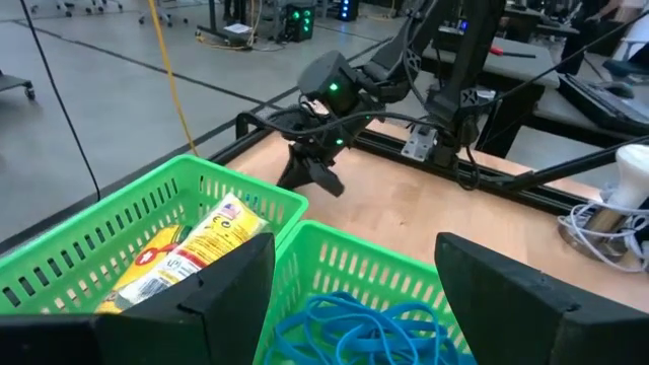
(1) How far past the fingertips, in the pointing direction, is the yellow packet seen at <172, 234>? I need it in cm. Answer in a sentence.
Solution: Along the tool axis, the yellow packet seen at <172, 234> sits beyond the tool tip by 10.3 centimeters.
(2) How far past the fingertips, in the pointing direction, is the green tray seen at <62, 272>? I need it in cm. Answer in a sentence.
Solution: Along the tool axis, the green tray seen at <62, 272> sits beyond the tool tip by 5.8 centimeters.
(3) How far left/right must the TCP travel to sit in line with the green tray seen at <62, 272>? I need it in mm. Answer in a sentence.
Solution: Centering the tool tip on the green tray seen at <62, 272> calls for a sideways translation of 159 millimeters to the left.
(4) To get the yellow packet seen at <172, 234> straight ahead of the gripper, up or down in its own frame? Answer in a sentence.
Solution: In the tool frame, pointing straight at the yellow packet seen at <172, 234> requires the gripper to move down.
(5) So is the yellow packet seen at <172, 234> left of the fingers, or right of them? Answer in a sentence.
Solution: To bring the tool in line with the yellow packet seen at <172, 234>, nudge it left.
